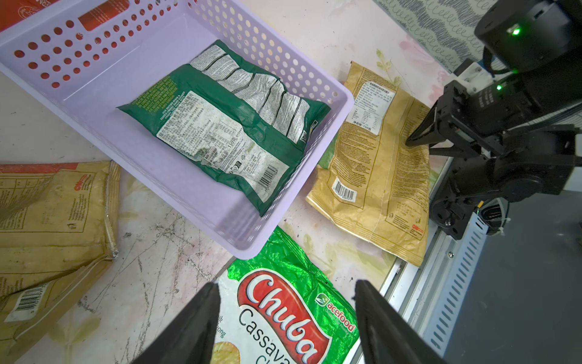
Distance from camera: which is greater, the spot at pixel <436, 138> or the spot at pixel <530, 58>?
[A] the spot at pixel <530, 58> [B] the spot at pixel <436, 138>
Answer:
B
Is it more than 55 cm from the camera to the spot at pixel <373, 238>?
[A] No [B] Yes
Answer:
A
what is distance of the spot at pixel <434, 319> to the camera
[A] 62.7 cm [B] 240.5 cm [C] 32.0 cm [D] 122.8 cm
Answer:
C
